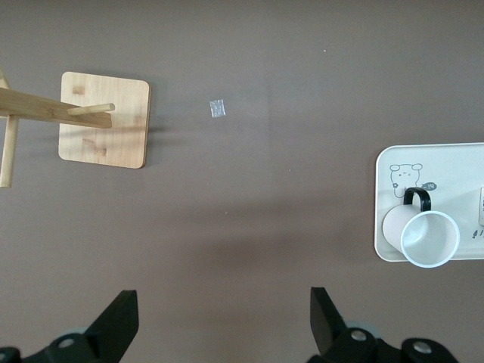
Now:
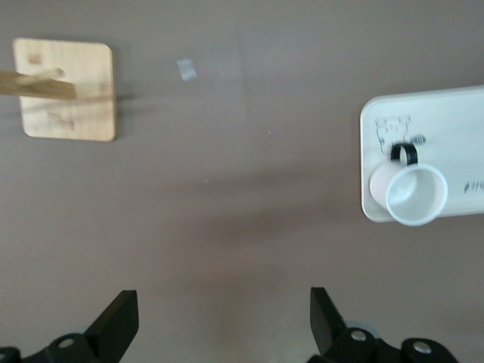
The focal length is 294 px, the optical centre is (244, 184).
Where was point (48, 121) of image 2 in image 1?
[82, 146]
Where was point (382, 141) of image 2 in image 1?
[395, 185]
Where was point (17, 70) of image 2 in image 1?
[61, 99]
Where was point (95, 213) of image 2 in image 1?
[115, 237]
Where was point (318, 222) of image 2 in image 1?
[331, 259]
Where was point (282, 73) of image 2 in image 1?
[305, 117]
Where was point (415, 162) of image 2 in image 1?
[428, 207]
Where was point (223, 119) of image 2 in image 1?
[247, 155]
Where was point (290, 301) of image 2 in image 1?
[300, 338]
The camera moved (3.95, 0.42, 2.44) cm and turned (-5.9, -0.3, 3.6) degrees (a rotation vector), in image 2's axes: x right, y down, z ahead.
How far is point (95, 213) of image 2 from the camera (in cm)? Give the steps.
Same point in image 1: (115, 237)
Lens distortion: small
Without the rotation = (115, 237) rotated by (5.9, 0.3, -3.6) degrees = (121, 214)
Parallax in x = 121 - 95 = 26 px
Pixels from centre = 121 - 244 = -123 px
Depth = (focal length · move right - pixels from centre · move ahead) / parallax = (294 · 3.95 - (-123) · 2.44) / 26 = (1161.3 - (-300.12)) / 26 = 1461.42 / 26 = 56.2 cm
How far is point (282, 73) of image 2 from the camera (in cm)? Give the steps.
Same point in image 1: (305, 117)
Lens distortion: small
Without the rotation = (305, 117) rotated by (5.9, 0.3, -3.6) degrees = (303, 80)
Parallax in x = 303 - 282 = 21 px
Pixels from centre = 303 - 244 = 59 px
Depth = (focal length · move right - pixels from centre · move ahead) / parallax = (294 · 3.95 - 59 · 2.44) / 21 = (1161.3 - 143.96) / 21 = 1017.34 / 21 = 48.4 cm
